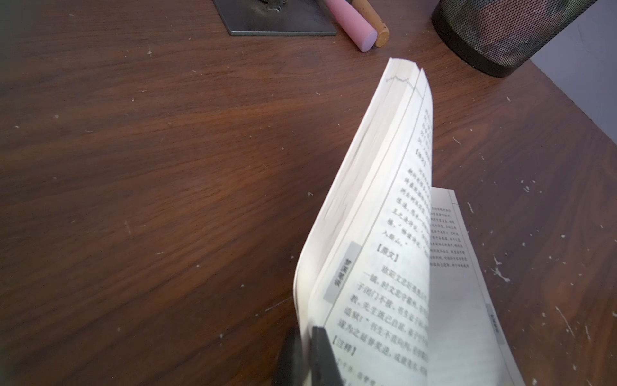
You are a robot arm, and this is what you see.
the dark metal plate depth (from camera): 24.0cm.
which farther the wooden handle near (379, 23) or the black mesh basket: The black mesh basket.
